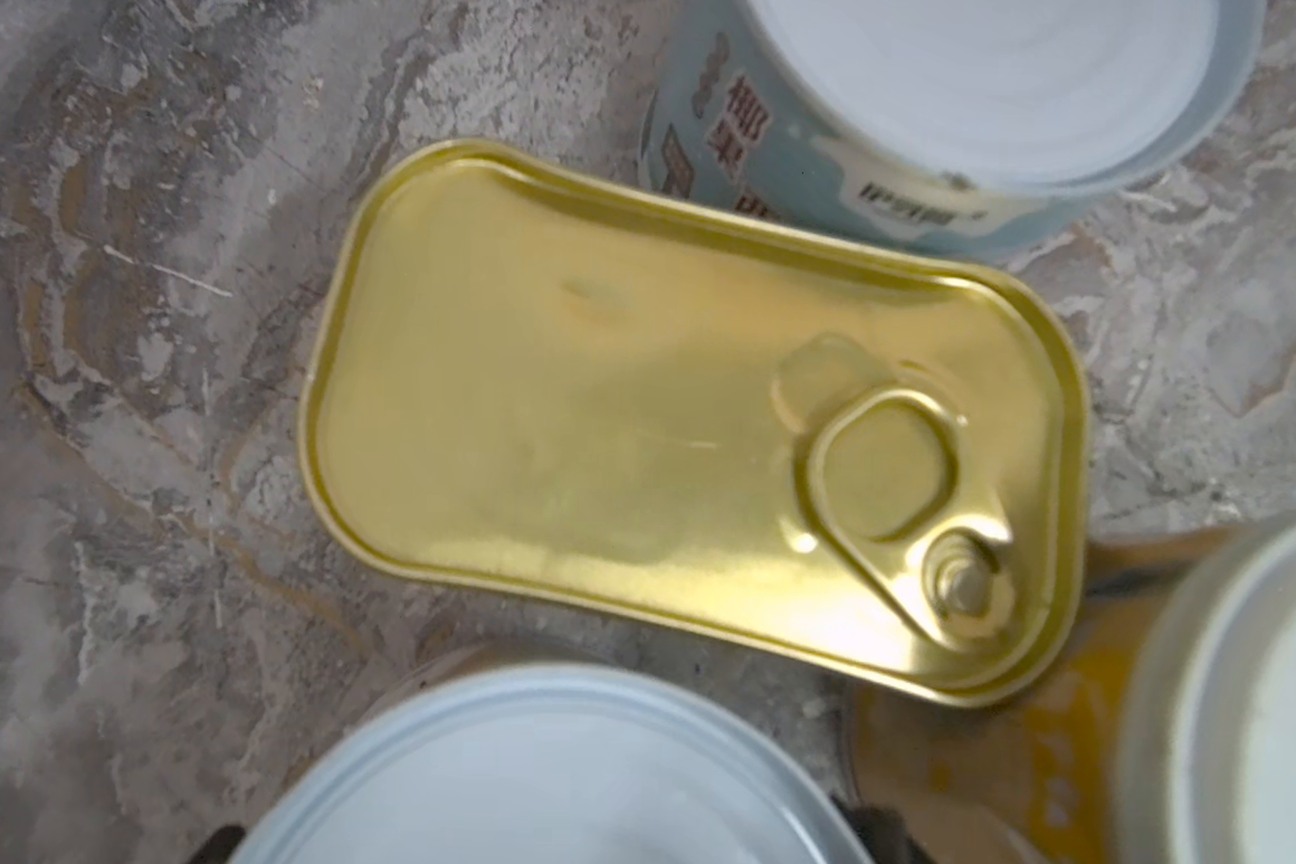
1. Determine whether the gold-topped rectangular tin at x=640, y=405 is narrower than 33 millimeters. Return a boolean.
false
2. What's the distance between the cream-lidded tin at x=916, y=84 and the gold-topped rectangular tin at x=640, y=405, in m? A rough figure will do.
about 0.05 meters
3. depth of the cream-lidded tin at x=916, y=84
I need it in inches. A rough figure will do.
about 4 inches
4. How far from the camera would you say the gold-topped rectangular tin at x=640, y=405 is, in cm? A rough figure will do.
about 10 centimeters
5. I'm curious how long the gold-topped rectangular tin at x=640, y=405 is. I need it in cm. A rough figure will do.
about 10 centimeters
